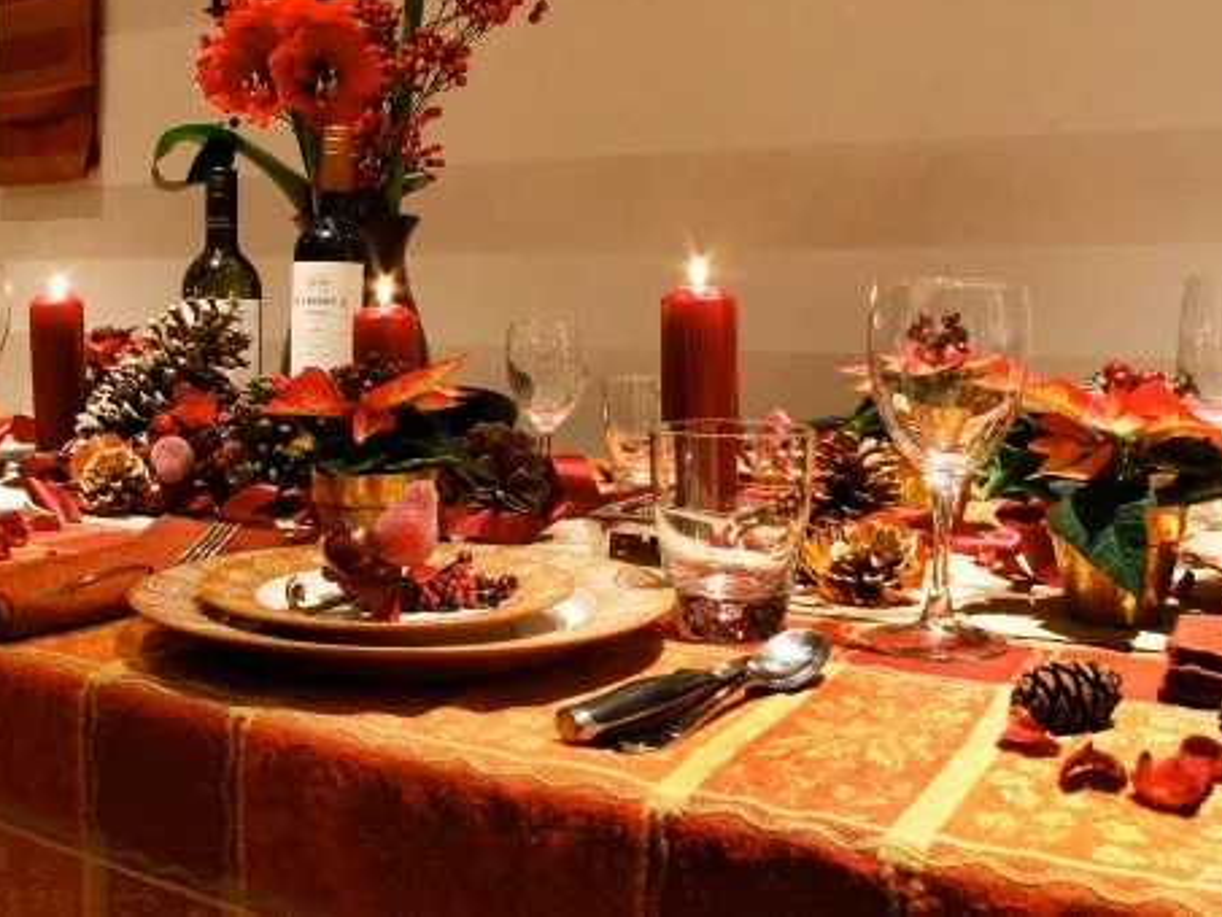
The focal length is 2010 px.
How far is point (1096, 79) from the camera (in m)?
2.585
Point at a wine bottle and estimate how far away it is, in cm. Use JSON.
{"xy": [327, 265], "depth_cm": 171.6}
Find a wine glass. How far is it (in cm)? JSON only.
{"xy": [945, 419], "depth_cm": 121.1}
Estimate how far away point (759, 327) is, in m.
2.885
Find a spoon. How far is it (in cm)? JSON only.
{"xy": [756, 670], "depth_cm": 110.5}
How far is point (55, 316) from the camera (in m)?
1.947
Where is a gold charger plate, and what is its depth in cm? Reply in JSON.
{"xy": [489, 654], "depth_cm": 108.6}
